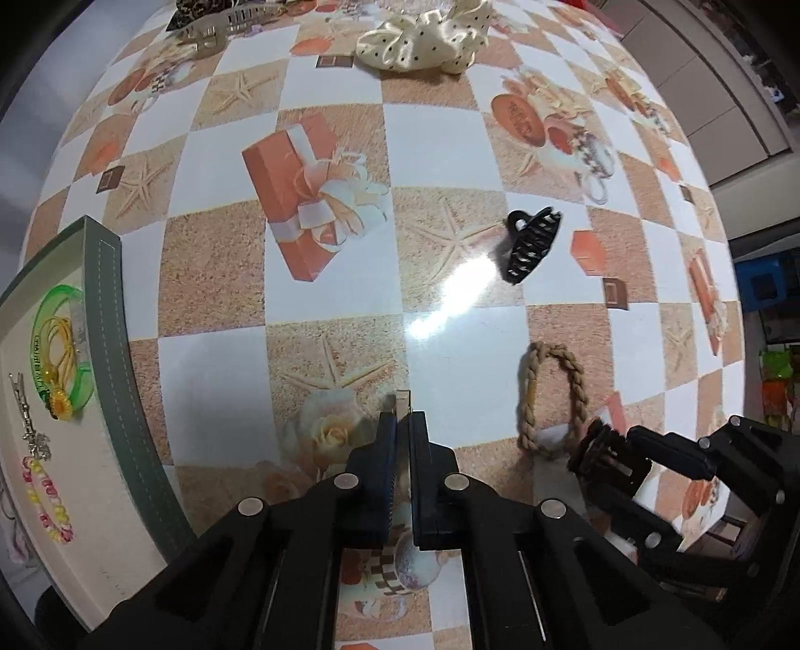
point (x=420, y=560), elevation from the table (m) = 0.000
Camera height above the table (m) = 0.139
